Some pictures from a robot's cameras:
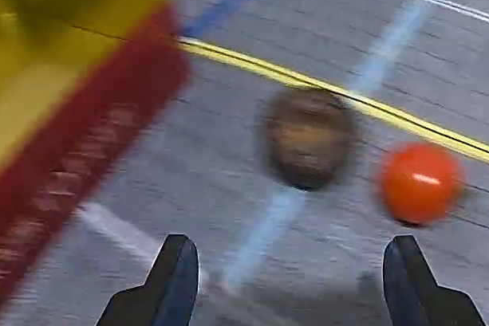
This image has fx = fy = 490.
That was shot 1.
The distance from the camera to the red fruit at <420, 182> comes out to 17 centimeters.
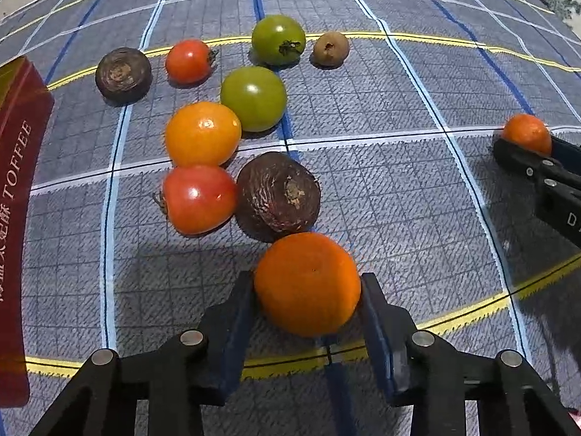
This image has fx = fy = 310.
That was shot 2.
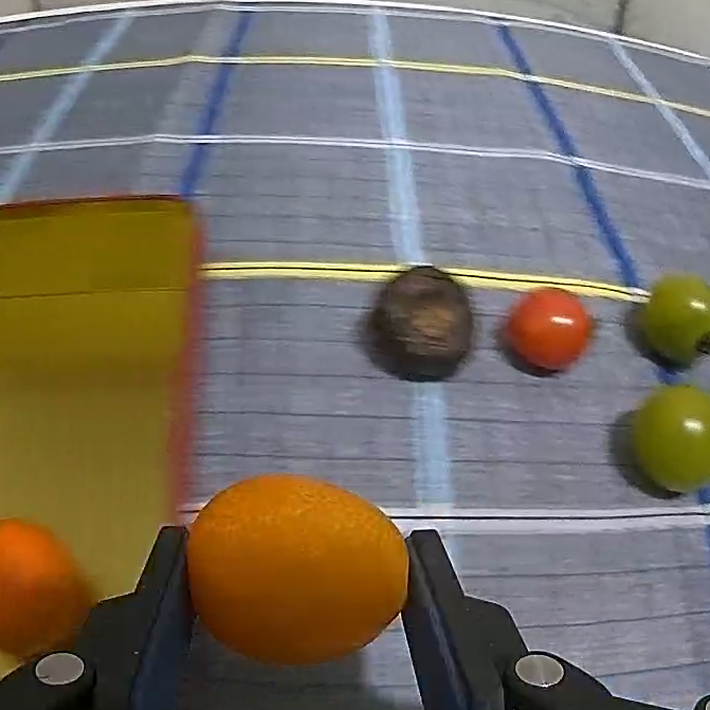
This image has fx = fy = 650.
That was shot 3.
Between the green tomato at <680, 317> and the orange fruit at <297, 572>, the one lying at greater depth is the green tomato.
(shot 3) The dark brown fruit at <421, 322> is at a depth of 22 centimeters.
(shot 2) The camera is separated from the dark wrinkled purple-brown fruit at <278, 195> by 12 centimeters.
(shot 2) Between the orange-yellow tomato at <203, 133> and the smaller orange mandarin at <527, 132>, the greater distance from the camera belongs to the smaller orange mandarin.
